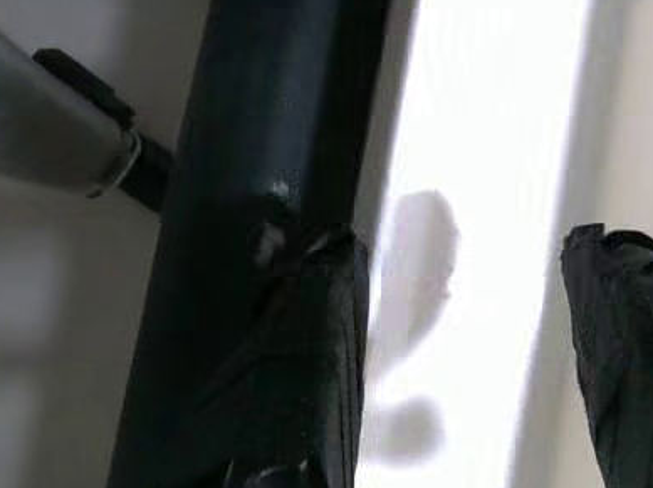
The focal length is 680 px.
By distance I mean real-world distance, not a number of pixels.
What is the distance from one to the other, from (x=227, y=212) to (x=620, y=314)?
0.265ft

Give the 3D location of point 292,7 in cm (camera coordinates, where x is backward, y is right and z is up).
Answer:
(-13.6, -0.7, 4.8)

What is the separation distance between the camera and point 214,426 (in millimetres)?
67

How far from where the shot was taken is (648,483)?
69 millimetres

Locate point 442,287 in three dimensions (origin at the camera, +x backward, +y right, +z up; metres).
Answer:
(-0.152, 0.026, -0.010)

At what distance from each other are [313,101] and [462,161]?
3.9 cm

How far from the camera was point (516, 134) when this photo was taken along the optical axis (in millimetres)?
158

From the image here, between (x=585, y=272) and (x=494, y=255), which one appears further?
(x=494, y=255)

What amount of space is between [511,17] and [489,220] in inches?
1.94

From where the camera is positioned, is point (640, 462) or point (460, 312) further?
point (460, 312)

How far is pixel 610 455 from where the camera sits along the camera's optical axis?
0.079 m

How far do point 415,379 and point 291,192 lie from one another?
1.99 inches

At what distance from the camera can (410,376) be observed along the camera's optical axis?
0.498 ft

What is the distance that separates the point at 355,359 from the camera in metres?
0.092

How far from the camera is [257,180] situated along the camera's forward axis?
136 mm

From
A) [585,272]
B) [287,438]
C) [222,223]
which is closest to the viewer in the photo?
[287,438]

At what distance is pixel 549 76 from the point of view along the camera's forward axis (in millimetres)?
160

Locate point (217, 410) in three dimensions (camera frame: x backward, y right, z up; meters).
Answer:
(-0.069, -0.010, -0.016)

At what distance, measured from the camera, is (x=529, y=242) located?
0.159 m

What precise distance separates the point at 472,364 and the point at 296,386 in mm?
95

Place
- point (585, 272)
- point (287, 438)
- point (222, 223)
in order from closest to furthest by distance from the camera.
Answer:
point (287, 438) → point (585, 272) → point (222, 223)
